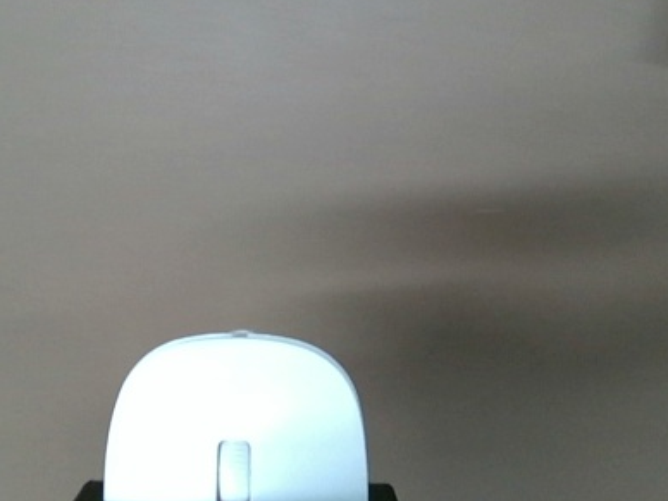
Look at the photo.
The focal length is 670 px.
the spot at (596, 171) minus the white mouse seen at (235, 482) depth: 14 centimeters.
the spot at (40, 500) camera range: 35 centimeters.
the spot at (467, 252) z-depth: 30 centimeters.
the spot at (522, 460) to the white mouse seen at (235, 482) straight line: 22 centimeters.
